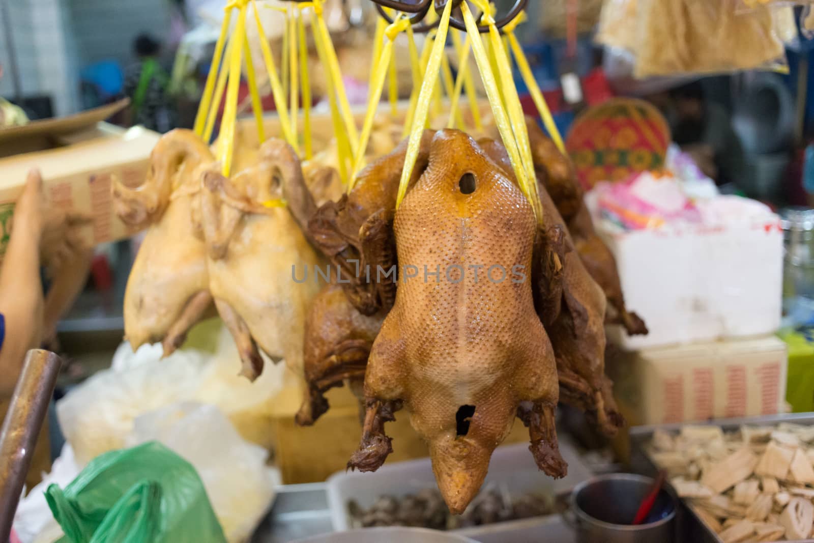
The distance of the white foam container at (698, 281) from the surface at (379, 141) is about 2.1 feet.
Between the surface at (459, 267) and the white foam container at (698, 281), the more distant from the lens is the white foam container at (698, 281).
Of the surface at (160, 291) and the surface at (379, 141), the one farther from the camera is the surface at (379, 141).
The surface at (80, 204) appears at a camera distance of 4.8 feet.
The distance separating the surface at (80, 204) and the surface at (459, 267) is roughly 2.5 feet.
